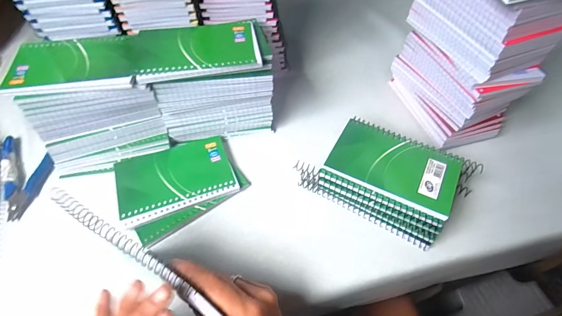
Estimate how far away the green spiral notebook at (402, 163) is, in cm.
35.6
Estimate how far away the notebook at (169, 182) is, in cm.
39.0
